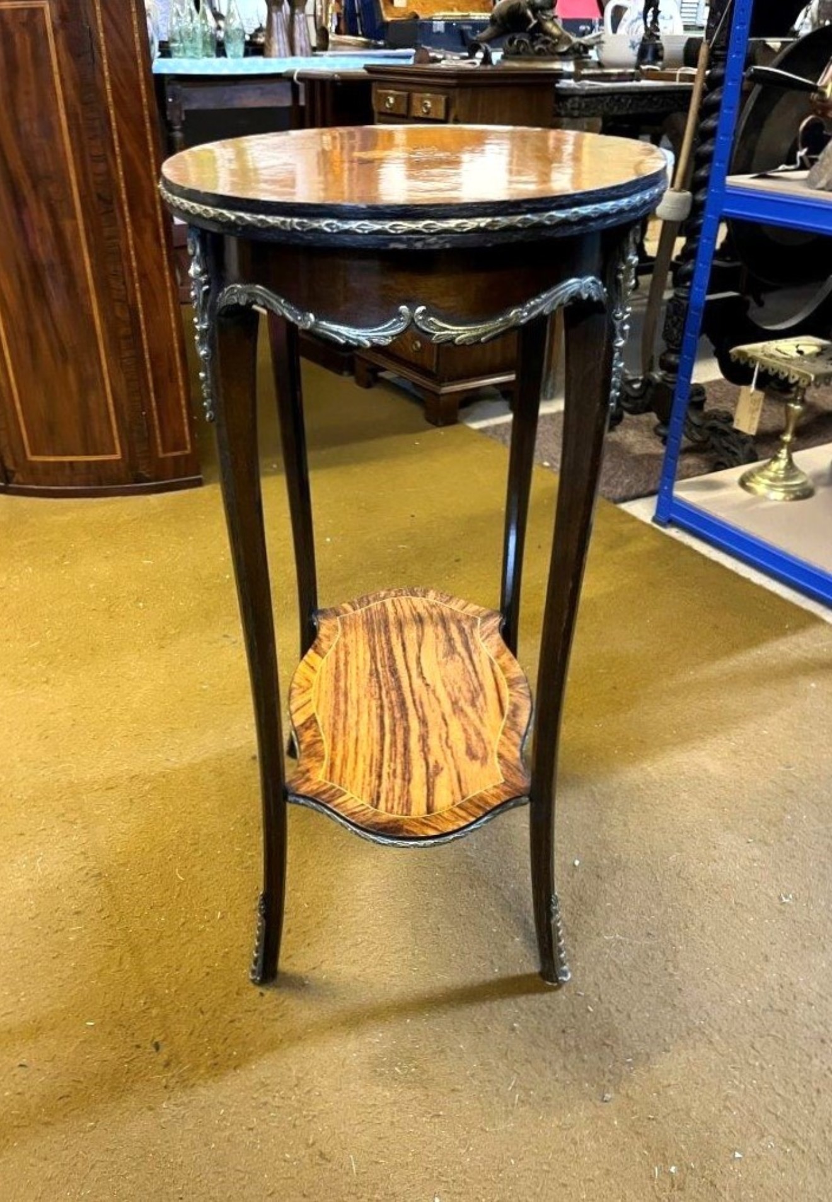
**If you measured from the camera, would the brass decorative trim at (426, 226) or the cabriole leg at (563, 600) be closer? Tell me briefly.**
the brass decorative trim

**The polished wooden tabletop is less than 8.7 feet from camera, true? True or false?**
True.

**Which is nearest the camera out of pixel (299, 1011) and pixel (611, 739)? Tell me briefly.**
Pretty sure it's pixel (299, 1011).

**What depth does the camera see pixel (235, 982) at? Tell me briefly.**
Around 4.5 feet.

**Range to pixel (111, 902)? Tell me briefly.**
It's roughly 4.8 feet from the lens.

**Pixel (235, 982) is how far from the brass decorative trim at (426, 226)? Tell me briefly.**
~2.6 feet

